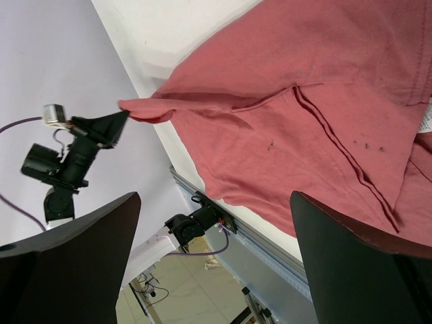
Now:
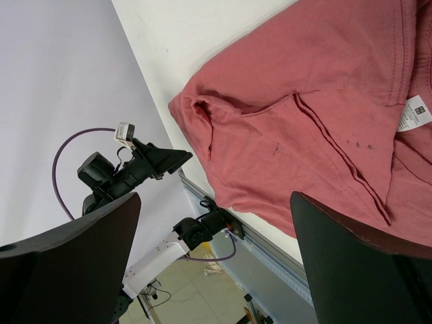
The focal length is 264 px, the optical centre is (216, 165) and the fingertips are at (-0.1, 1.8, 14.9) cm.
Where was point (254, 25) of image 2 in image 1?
[246, 8]
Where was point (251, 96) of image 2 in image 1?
[243, 89]
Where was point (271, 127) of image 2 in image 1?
[266, 124]
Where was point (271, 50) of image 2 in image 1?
[266, 37]
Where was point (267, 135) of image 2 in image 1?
[261, 131]
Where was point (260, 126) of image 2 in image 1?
[253, 122]
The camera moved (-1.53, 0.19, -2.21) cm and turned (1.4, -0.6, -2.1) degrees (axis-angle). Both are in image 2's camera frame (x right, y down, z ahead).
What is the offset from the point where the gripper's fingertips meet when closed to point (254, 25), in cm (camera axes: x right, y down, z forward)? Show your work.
Same point in image 1: (246, 8)
Lens distortion: small
Corrected for the turn = (246, 8) rotated by (-1.4, 0.6, 2.1) degrees = (254, 18)
Disparity in y = 18 - 25 = -7 px, too small to triangulate
Estimated depth ≈ 31.7 cm
Right of the camera = (x - centre x) × depth / focal length = (254 - 216) × 31.7 / 264 = 4.6 cm
Down from the camera = (y - centre y) × depth / focal length = (25 - 165) × 31.7 / 264 = -16.8 cm
From the fingertips = (right, down, depth) - fingertips = (4.6, -16.8, 31.7) - (-0.1, 1.8, 14.9) = (4.7, -18.6, 16.8) cm
Is that point where the fingertips would close? no
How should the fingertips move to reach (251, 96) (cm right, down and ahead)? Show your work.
Same point in image 1: (243, 89)
Lens distortion: small
Corrected for the turn = (243, 89) rotated by (-1.4, 0.6, 2.1) degrees = (248, 97)
Disparity in x = 248 - 251 = -3 px, too small to triangulate
Estimated depth ≈ 37.2 cm
Right of the camera = (x - centre x) × depth / focal length = (251 - 216) × 37.2 / 264 = 4.9 cm
Down from the camera = (y - centre y) × depth / focal length = (96 - 165) × 37.2 / 264 = -9.7 cm
From the fingertips = (right, down, depth) - fingertips = (4.9, -9.7, 37.2) - (-0.1, 1.8, 14.9) = (5.0, -11.5, 22.3) cm
Is that point where the fingertips would close? no
